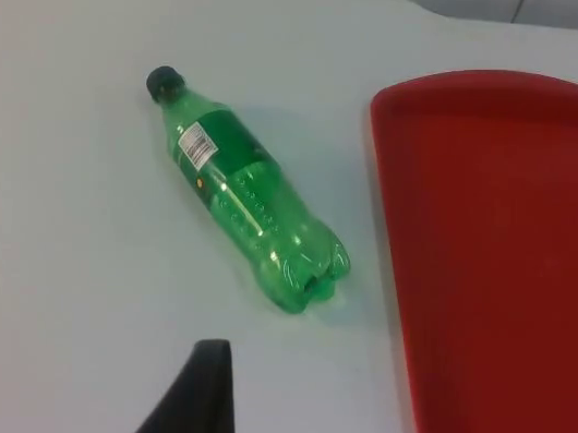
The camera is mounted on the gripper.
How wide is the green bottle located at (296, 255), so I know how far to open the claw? Close to 0.059 m.
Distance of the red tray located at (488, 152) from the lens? It's roughly 0.587 m from the lens.
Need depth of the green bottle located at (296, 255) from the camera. Maybe 0.444 m.
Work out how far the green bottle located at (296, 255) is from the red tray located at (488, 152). I get 0.241 m.
